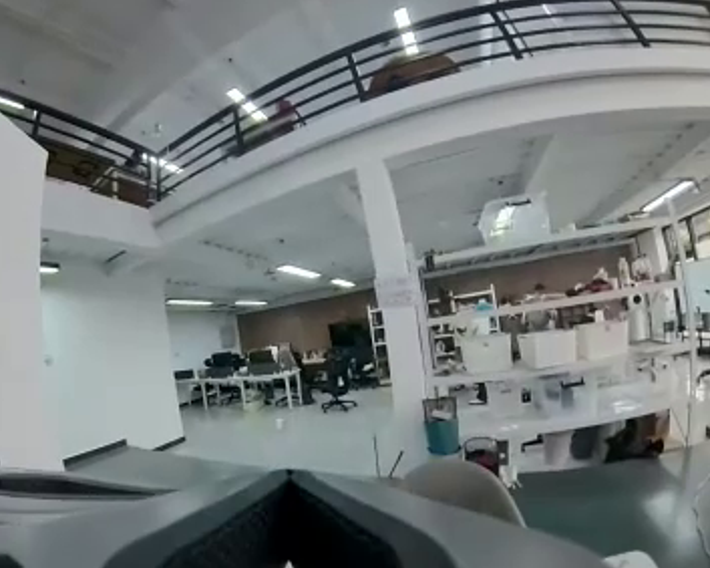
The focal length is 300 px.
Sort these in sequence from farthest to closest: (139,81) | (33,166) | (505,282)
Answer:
(505,282), (139,81), (33,166)

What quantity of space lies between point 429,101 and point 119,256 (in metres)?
3.945

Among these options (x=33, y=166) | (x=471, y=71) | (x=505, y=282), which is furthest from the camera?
(x=505, y=282)

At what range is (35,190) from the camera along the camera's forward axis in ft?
2.481

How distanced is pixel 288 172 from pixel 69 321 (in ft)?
10.833

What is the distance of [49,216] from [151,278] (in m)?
2.392

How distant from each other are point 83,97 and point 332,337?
6.437m

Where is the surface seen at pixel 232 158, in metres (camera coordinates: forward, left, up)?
(3.117, 1.304, 1.431)

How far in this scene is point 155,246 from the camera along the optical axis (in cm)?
291.0

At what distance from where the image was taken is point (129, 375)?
134.33 inches

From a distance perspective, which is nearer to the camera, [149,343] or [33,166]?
[33,166]

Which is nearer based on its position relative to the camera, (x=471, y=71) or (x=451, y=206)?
(x=471, y=71)

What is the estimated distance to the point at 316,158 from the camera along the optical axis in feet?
7.837

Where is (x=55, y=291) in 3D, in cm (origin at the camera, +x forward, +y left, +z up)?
(266.6, 365.4, 4.3)

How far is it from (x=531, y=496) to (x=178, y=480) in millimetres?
3007

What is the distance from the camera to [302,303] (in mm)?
6945

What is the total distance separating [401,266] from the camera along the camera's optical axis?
2.150 metres

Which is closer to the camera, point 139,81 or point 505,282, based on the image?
point 139,81

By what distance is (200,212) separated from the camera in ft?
8.992

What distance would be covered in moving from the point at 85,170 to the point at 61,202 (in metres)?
0.976

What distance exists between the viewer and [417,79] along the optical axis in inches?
100.45

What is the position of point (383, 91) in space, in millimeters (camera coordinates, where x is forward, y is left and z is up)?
(2651, -303, 1759)

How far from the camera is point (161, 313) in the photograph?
4201mm
